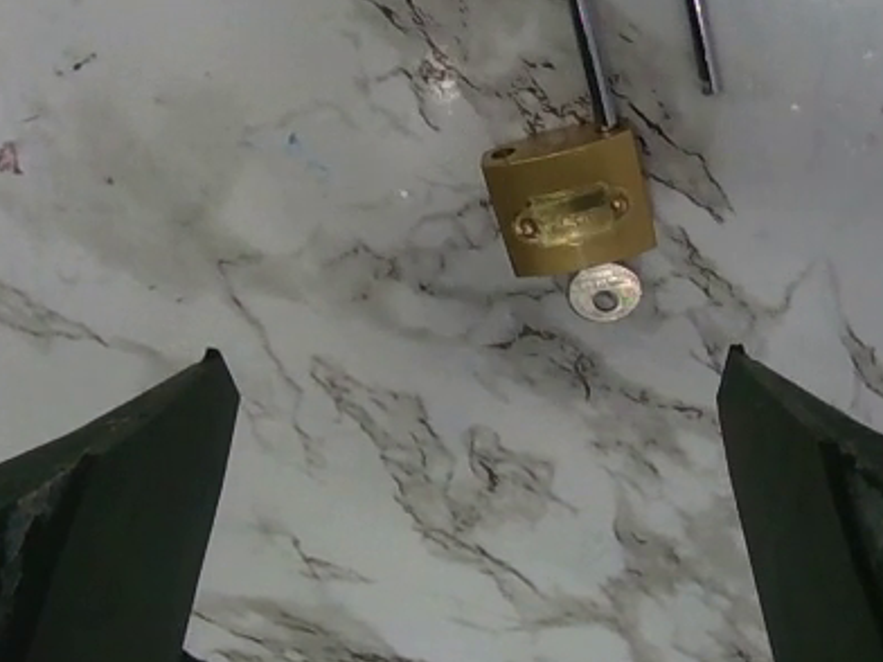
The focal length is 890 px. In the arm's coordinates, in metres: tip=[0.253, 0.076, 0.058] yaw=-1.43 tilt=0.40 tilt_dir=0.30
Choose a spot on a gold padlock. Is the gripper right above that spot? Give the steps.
Gold padlock: pixel (571, 183)
Going straight down, the gripper lands at: (494, 254)
Gap right in the picture ≈ 0.016 m
Gap up in the picture ≈ 0.022 m
Picture right, in the arm's axes = (cos(yaw), sin(yaw)) = (cos(-1.43), sin(-1.43)) = (0.140, -0.990)
Picture up, in the arm's axes = (-sin(yaw), cos(yaw)) = (0.990, 0.140)
Move = gap right * picture right + gap up * picture up = 0.016 * (0.140, -0.990) + 0.022 * (0.990, 0.140) = (0.024, -0.013) m
Goal = tip + move = (0.253, 0.076) + (0.024, -0.013) = (0.277, 0.063) m
Length of the move = sqrt(0.024^2 + (-0.013)^2) = 0.027 m
Lined up (within 0.02 m)? 0.027 >= 0.02, so no
